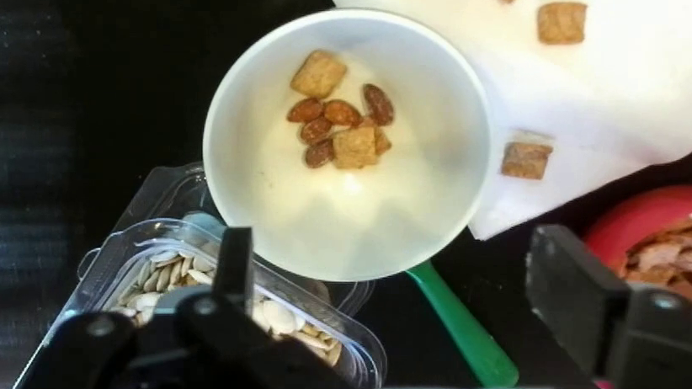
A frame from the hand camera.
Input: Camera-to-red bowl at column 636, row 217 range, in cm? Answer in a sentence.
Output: The depth of the red bowl at column 636, row 217 is 30.3 centimeters.
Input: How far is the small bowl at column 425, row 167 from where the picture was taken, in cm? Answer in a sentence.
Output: Seen from the camera, the small bowl at column 425, row 167 lies at a depth of 27.9 centimeters.
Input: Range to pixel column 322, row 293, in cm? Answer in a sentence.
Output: Pixel column 322, row 293 has a depth from the camera of 28.3 centimeters.
